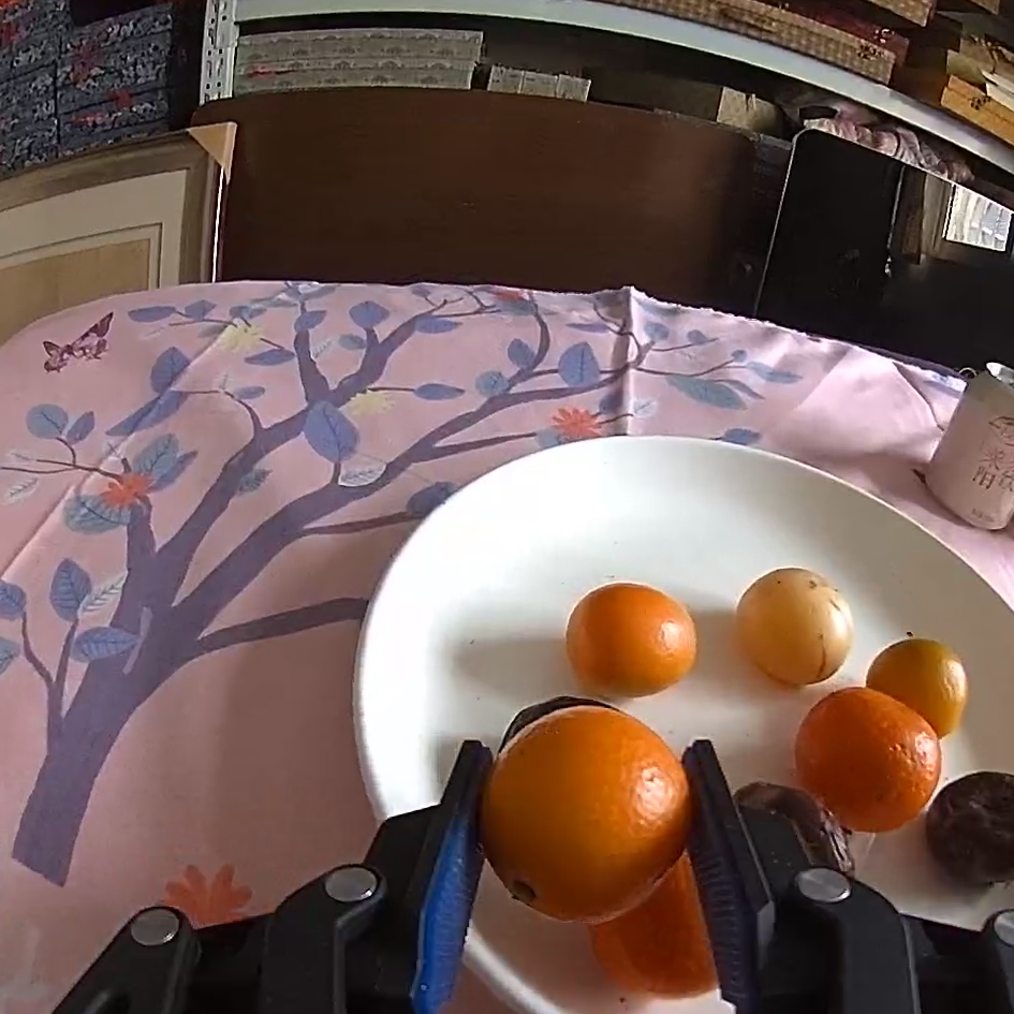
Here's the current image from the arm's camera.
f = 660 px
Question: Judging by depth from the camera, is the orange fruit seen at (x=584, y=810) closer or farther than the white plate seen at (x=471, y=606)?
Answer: closer

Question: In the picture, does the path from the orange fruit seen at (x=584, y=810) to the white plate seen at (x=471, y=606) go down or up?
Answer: up

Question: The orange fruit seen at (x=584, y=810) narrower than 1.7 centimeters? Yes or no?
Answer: no

